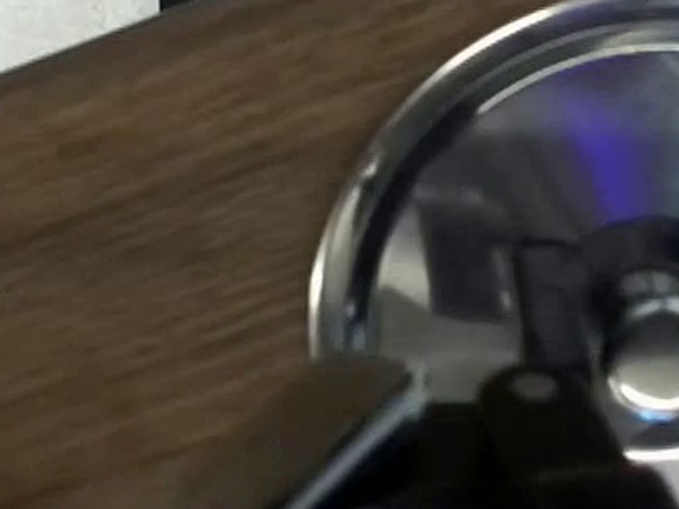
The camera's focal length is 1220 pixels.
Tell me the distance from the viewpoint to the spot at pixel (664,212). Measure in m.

The spot at pixel (664,212) sits about 0.169 m away.

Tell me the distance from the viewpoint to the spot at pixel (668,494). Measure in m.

The spot at pixel (668,494) sits about 0.101 m away.

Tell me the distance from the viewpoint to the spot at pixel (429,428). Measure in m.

The spot at pixel (429,428) sits about 0.120 m away.

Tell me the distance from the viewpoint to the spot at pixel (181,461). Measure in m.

The spot at pixel (181,461) sits about 0.190 m away.

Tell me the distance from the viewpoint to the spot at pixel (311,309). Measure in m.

The spot at pixel (311,309) sits about 0.181 m away.

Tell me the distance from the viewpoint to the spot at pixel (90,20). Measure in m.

The spot at pixel (90,20) sits about 0.892 m away.

